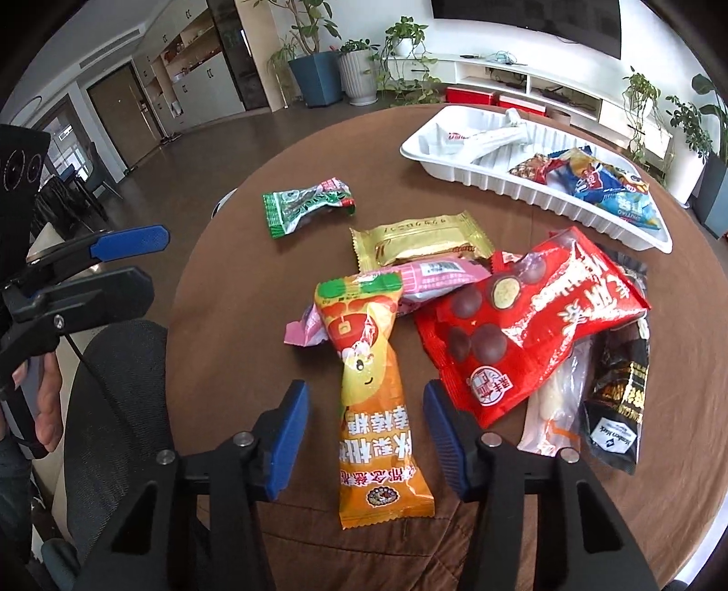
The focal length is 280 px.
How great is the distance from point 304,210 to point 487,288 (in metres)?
0.151

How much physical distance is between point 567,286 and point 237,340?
19.0 centimetres

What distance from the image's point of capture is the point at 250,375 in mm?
156

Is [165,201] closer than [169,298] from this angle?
No

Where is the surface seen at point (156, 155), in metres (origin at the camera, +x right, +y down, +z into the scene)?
(-3.204, -2.457, 2.838)

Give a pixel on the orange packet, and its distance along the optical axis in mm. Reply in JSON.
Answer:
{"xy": [373, 391], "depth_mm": 105}

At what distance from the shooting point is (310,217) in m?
0.213

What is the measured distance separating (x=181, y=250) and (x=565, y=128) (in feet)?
5.234

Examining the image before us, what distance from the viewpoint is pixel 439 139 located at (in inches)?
8.53

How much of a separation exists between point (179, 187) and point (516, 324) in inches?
95.84

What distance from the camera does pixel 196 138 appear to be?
98.55 inches

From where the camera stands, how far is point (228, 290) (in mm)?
199

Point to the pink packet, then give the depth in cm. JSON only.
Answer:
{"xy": [423, 280], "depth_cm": 13.0}

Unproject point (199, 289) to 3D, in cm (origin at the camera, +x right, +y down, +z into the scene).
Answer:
(-14.0, -2.2, 20.7)

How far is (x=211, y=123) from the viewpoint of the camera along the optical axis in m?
2.710

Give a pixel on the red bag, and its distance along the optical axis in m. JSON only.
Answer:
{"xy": [537, 318], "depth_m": 0.101}

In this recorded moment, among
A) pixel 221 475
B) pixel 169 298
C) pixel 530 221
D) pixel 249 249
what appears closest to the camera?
pixel 221 475

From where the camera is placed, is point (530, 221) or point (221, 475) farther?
point (530, 221)

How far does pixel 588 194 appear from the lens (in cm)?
16.1

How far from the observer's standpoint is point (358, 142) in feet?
1.021
